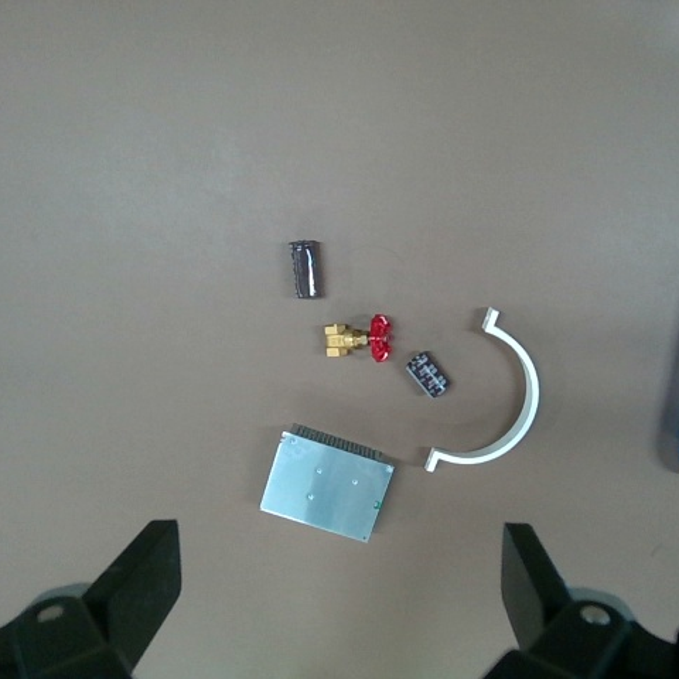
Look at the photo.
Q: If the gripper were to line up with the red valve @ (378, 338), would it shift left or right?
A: right
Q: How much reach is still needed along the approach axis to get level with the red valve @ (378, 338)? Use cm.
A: ~42 centimetres
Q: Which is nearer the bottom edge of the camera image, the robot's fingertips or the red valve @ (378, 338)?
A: the robot's fingertips
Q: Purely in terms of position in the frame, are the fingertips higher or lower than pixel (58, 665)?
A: higher
